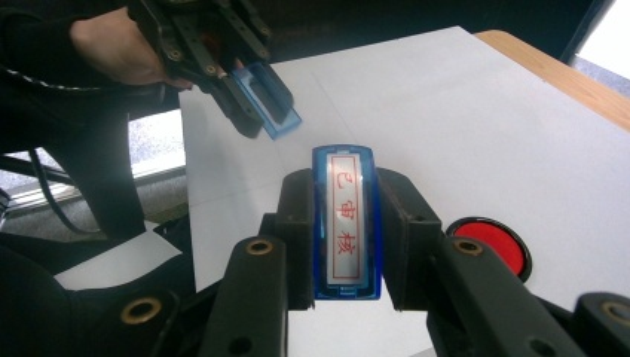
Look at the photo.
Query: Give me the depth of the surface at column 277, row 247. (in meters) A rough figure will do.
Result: 0.07
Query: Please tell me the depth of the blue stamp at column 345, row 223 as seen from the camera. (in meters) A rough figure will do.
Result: 0.09
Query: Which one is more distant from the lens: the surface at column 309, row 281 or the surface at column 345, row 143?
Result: surface at column 345, row 143
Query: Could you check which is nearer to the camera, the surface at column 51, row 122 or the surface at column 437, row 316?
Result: surface at column 437, row 316
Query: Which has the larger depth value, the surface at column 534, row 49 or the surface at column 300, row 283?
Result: surface at column 534, row 49
